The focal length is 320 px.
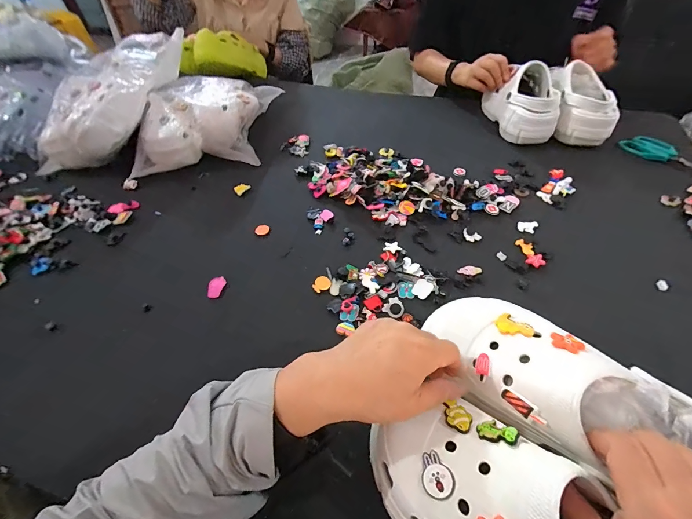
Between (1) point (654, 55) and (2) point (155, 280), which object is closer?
(2) point (155, 280)

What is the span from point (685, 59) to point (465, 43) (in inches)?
38.06

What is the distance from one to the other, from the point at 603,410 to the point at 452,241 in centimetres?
30.0

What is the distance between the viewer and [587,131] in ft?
2.085

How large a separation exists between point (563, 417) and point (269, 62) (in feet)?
4.087

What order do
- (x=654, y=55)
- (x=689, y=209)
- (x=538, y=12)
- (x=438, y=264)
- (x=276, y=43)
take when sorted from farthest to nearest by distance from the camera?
1. (x=654, y=55)
2. (x=276, y=43)
3. (x=538, y=12)
4. (x=689, y=209)
5. (x=438, y=264)

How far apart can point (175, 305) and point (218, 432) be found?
54.2cm

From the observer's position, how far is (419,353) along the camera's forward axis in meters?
0.246

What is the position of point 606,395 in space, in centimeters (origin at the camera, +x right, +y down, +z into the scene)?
(19.6, 10.2, 24.3)

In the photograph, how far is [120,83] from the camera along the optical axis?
602mm

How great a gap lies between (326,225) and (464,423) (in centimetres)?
36.5

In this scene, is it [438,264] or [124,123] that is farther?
[124,123]

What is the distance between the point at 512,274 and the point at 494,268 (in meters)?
0.024

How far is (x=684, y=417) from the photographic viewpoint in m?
0.234

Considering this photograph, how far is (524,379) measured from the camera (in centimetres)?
26.5

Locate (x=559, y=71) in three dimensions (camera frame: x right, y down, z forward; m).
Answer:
(0.463, -0.408, 0.702)

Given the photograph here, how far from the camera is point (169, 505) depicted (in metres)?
0.227

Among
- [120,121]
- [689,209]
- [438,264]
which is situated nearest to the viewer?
[438,264]

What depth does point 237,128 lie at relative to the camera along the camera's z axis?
66.2cm

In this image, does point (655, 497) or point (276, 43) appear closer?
point (655, 497)

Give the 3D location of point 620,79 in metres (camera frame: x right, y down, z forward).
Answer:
(1.122, -0.736, 1.323)

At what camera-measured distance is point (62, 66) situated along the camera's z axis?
29.94 inches

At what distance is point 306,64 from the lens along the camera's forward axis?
121.2cm
